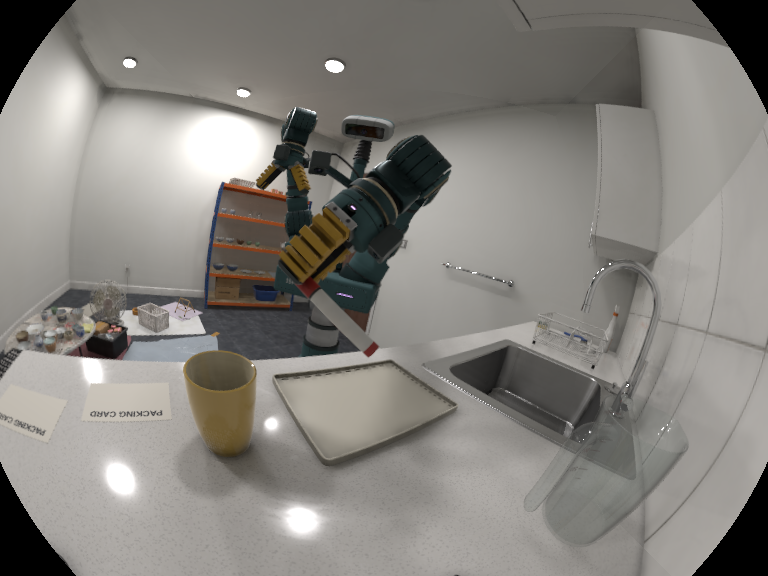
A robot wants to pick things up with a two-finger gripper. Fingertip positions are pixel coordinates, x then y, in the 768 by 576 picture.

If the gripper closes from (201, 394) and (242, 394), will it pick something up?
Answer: No

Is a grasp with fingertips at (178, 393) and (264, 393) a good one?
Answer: Yes

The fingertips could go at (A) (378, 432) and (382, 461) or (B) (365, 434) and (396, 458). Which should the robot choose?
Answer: A

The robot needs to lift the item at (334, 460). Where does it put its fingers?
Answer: [[411, 417], [439, 434]]

